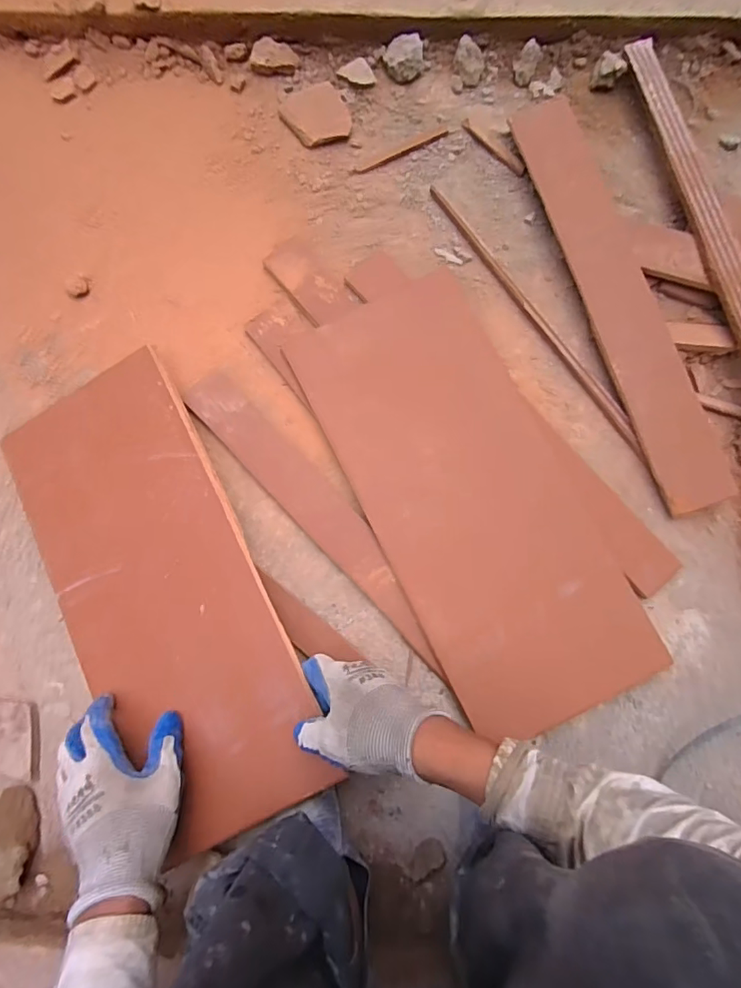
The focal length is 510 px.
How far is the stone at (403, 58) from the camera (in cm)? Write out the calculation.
Opposite edges: (403, 33), (403, 85)
Physical span ≈ 6.3 cm
Span in pixels = 85 - 33 = 52 px
Distance from the camera = focal length * physical span / span in pixels = 510 * 6.3 / 52 = 61.8 cm
